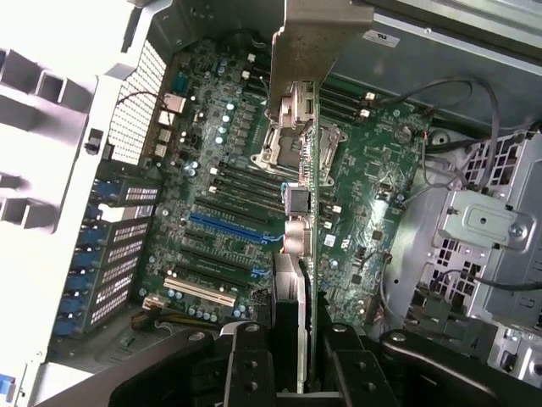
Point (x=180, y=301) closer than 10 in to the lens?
no
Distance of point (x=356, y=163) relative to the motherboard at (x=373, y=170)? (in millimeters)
23 mm
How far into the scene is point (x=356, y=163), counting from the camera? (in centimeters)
39.7 cm
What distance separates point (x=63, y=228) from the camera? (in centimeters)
24.8 cm
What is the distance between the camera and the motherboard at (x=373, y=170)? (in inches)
15.6 in
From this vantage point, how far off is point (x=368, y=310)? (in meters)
0.403 m
